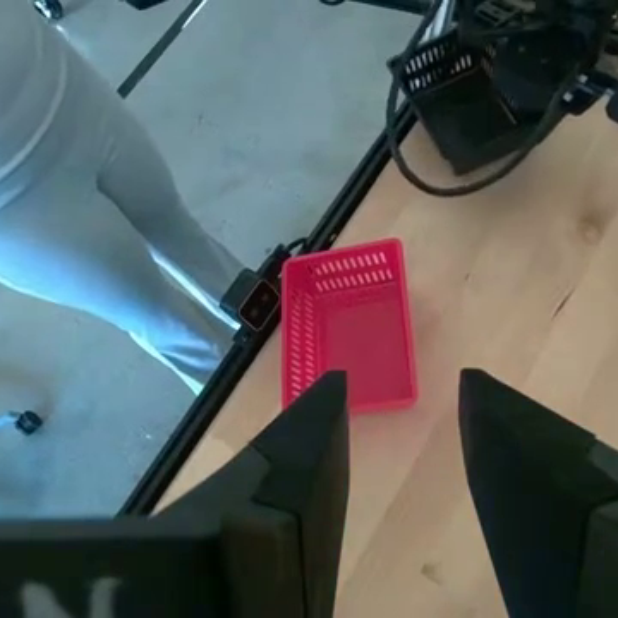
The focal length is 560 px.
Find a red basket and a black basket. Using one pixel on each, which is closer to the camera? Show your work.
Red basket: at (344, 284), depth ≈ 52.4 cm
Black basket: at (472, 122), depth ≈ 58.6 cm
Compare the depths: 52.4 < 58.6
Answer: red basket
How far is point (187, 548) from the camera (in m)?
0.034
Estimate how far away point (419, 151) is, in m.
0.618
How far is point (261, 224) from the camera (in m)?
1.678
